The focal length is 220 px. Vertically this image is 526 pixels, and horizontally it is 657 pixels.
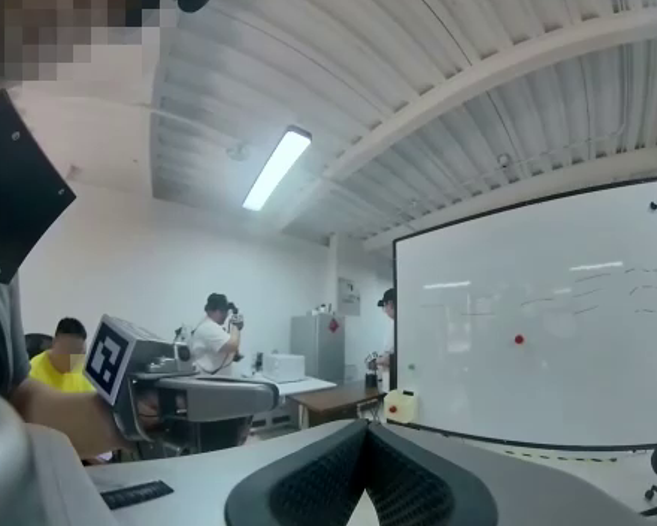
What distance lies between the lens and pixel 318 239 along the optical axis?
4.334m

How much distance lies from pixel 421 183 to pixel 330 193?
122.7cm

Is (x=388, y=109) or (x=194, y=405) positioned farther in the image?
(x=388, y=109)

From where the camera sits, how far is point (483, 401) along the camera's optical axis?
647 millimetres

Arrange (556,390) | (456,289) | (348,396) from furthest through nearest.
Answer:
1. (348,396)
2. (456,289)
3. (556,390)

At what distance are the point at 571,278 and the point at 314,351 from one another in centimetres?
280.9

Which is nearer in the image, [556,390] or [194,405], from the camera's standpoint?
[194,405]

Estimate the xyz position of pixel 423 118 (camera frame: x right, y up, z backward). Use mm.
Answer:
(712, 1186, -1612)

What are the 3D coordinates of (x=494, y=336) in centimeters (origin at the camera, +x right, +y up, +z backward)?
(63.7, -27.1, -69.6)

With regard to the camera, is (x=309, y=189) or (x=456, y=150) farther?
(x=309, y=189)

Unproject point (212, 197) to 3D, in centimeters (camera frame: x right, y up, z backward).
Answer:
(-172.6, 98.9, -330.2)

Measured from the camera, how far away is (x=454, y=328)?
83.9cm

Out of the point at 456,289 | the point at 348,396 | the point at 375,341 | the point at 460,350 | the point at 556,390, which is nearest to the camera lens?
the point at 556,390

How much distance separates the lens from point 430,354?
884 mm

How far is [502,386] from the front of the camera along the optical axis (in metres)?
0.612

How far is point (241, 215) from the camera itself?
3.572 meters

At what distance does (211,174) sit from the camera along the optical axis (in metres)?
2.790

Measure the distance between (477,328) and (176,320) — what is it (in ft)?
10.469

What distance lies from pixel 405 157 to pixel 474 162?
79.8 cm

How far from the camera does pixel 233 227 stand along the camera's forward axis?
344.7 cm

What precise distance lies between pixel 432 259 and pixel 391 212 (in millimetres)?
2597

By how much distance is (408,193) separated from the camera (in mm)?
3003

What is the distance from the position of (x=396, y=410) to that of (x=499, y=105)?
2458mm
